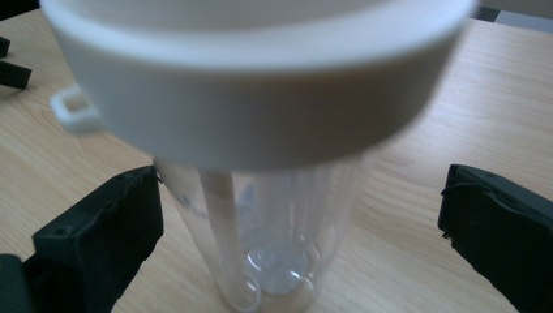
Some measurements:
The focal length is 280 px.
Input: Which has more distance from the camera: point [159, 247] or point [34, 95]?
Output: point [34, 95]
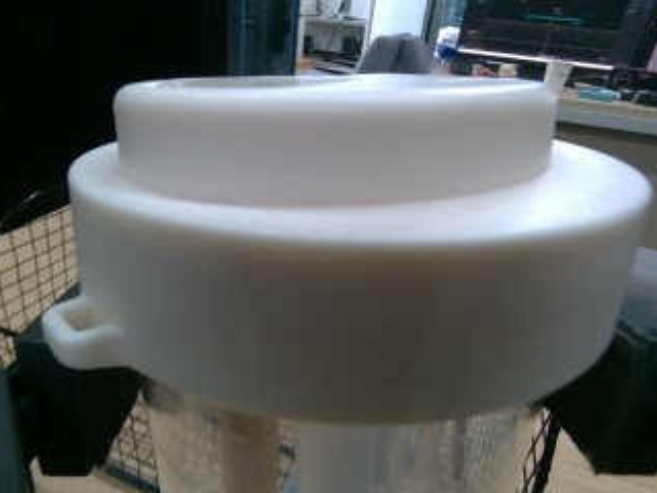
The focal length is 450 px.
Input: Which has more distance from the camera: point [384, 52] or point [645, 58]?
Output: point [384, 52]
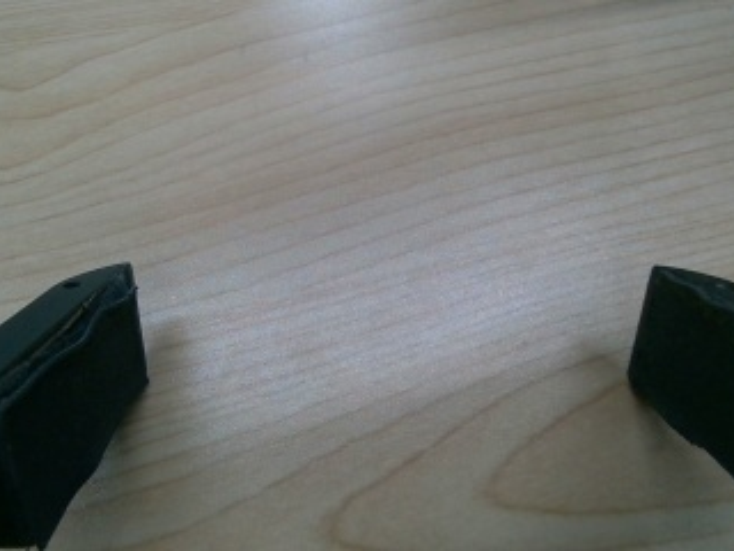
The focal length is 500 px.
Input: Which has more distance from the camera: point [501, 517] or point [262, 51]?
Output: point [262, 51]
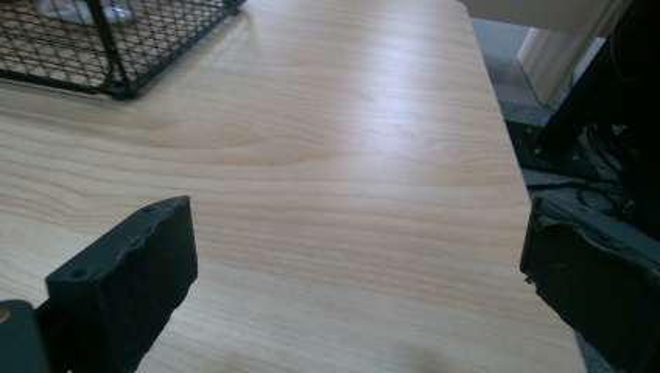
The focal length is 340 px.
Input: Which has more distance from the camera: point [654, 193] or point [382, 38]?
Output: point [654, 193]
